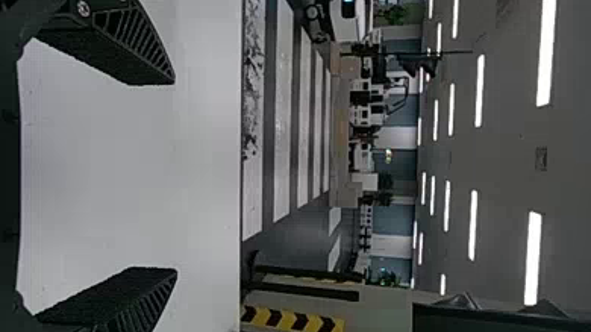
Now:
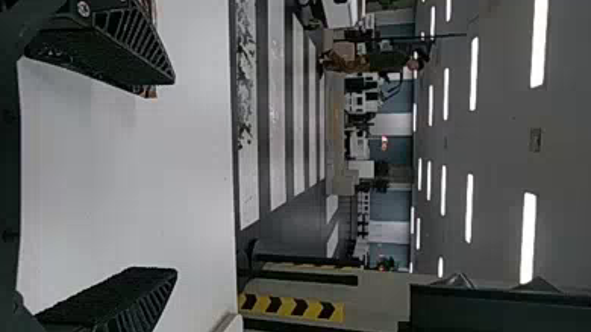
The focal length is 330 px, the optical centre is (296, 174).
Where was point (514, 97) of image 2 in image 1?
[520, 115]
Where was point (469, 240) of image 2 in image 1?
[472, 257]
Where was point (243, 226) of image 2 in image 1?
[245, 237]
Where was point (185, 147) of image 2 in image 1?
[195, 167]
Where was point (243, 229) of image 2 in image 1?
[245, 240]
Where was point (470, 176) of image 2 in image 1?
[474, 193]
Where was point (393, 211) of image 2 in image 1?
[396, 225]
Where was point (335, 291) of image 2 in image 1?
[336, 306]
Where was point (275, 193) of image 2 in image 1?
[278, 204]
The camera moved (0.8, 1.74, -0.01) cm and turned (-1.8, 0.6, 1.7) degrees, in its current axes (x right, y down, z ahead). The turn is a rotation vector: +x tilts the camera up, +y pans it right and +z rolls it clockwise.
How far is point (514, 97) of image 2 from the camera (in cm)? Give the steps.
In image 1: (520, 115)
Lens distortion: small
With the camera's turn undone = (520, 115) rotated by (1.8, -0.6, -1.7) degrees = (514, 98)
Shift in y = 98 − 97 = 1 px, too small to triangulate
Estimated depth ≈ 410.9 cm
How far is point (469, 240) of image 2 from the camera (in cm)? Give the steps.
In image 1: (472, 257)
Lens distortion: small
With the camera's turn undone = (472, 257) rotated by (1.8, -0.6, -1.7) degrees = (469, 241)
Shift in y = 241 − 240 = 1 px, too small to triangulate
Estimated depth ≈ 593.0 cm
